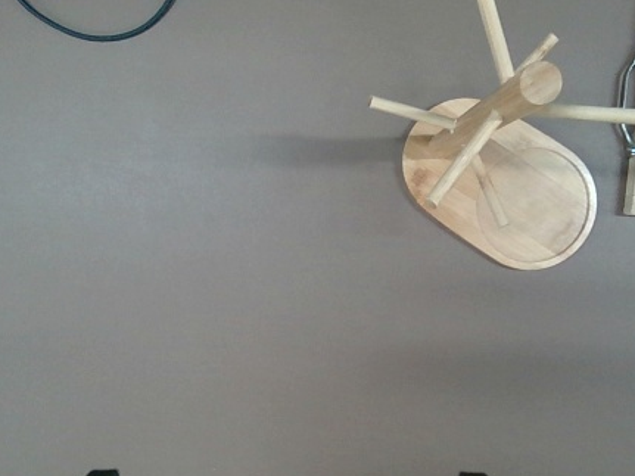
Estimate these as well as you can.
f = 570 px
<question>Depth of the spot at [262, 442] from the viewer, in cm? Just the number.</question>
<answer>62.2</answer>
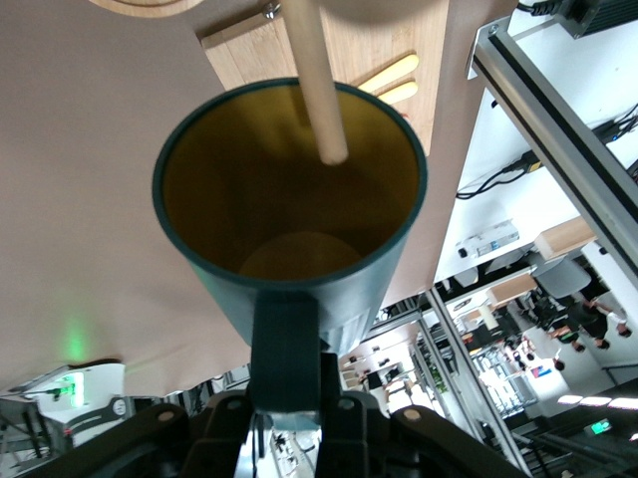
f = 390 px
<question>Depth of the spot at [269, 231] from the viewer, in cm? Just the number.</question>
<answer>20.0</answer>
